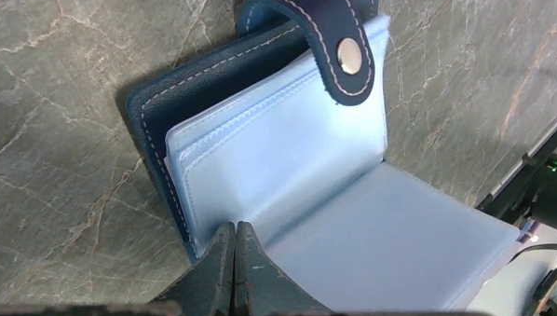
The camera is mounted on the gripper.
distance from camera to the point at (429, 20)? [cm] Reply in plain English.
Approximately 19.5 centimetres.

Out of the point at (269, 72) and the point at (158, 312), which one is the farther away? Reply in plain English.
My answer is the point at (269, 72).

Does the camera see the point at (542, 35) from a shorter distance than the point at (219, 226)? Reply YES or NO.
NO

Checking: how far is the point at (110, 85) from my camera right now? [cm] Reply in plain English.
10.3 centimetres, roughly.

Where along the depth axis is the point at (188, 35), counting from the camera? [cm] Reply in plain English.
11.4 centimetres, roughly.

